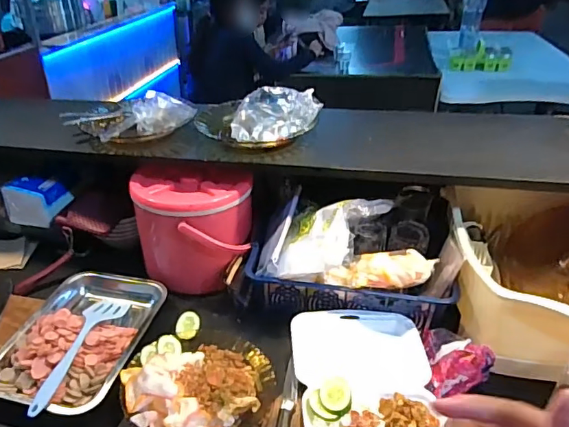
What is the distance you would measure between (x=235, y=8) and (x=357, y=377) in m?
2.22

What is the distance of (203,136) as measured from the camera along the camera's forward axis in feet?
2.76

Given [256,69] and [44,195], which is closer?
[44,195]

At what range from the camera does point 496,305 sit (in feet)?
2.33

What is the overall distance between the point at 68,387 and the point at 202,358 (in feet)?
0.66

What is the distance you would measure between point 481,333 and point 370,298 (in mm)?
163

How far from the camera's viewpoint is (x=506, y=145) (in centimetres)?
85.7

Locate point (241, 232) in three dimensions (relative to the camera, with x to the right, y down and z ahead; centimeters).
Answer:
(-8.1, 3.6, 87.0)

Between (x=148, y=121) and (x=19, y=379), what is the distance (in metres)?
0.50

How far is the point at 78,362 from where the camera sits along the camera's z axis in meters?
0.70

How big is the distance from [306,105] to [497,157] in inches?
12.22

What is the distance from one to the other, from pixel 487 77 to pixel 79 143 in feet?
7.88

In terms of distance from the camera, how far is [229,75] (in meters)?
2.58

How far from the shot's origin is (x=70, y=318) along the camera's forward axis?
794mm

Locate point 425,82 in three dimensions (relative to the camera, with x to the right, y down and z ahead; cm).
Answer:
(64.4, -61.0, 245.6)

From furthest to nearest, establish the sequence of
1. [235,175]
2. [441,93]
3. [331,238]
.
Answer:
[441,93] > [235,175] > [331,238]

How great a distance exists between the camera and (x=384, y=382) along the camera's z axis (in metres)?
0.69

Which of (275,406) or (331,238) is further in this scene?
(331,238)

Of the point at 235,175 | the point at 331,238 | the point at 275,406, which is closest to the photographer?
the point at 275,406

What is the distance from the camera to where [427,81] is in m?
2.46

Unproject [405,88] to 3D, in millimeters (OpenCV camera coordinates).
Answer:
(557, -586, 2462)

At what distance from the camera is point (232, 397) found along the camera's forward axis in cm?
65.0

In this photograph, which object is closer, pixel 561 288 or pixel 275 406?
pixel 275 406
